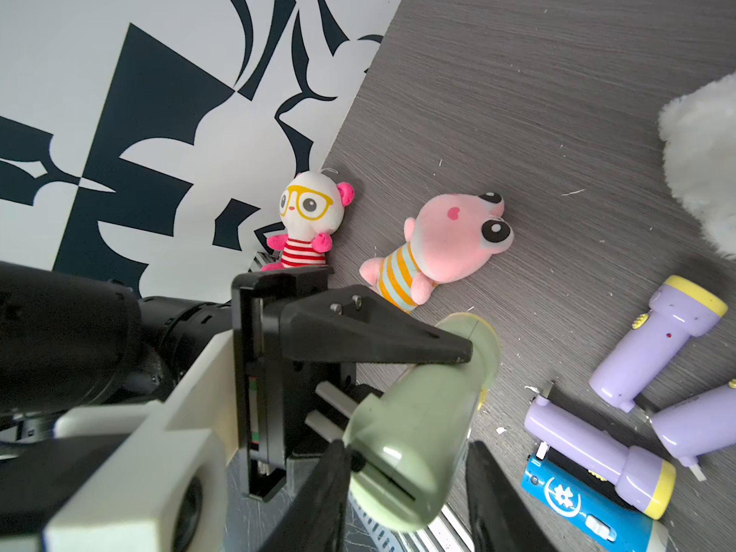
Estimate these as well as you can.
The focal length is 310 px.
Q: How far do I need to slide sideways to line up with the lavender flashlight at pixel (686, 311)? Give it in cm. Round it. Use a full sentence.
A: To be in line with the lavender flashlight at pixel (686, 311), the fingertips should slide 22 centimeters to the right.
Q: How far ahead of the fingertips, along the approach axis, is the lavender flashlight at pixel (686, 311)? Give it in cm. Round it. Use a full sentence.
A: The approach depth from the fingertips to the lavender flashlight at pixel (686, 311) is about 15 centimeters.
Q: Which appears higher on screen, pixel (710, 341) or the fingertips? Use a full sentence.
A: In the image, pixel (710, 341) appears higher than the fingertips.
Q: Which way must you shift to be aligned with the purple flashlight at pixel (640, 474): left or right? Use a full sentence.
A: To reach the purple flashlight at pixel (640, 474), the hand has to go right.
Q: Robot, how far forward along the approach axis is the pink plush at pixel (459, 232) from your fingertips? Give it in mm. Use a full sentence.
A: The along-axis distance from the fingertips to the pink plush at pixel (459, 232) works out to 254 millimeters.
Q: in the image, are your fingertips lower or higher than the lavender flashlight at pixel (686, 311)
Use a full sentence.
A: In the image, the fingertips appear lower than the lavender flashlight at pixel (686, 311).
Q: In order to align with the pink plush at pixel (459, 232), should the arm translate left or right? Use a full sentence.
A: With the gripper as reference, the pink plush at pixel (459, 232) sits to the right.
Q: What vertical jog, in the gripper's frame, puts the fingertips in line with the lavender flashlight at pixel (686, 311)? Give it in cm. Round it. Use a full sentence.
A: The TCP, moving up or down in the gripper's frame to center on the lavender flashlight at pixel (686, 311), needs to go 5 centimeters down.
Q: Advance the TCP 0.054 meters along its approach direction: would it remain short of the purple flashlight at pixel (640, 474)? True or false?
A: True.
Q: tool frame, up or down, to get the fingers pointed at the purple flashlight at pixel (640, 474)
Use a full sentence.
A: To aim directly at the purple flashlight at pixel (640, 474), the end effector must shift, in its own frame, down.
